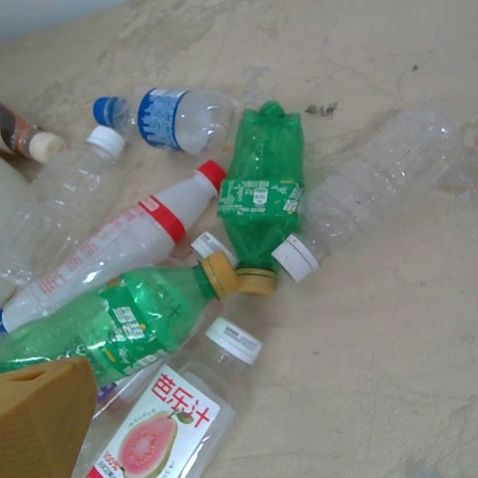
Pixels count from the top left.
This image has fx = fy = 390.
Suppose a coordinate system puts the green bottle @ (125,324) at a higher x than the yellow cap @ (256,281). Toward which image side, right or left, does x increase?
left

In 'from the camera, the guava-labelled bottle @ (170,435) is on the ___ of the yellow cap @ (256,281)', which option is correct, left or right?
left

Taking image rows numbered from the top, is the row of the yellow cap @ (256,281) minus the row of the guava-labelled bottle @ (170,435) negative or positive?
negative

